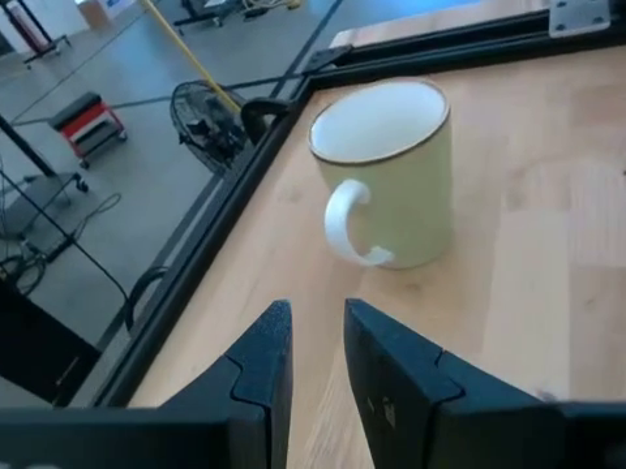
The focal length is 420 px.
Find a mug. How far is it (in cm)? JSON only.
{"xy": [380, 134], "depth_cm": 26.8}
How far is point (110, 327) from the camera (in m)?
1.724
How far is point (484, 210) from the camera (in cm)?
34.2
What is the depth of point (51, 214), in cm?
263.8
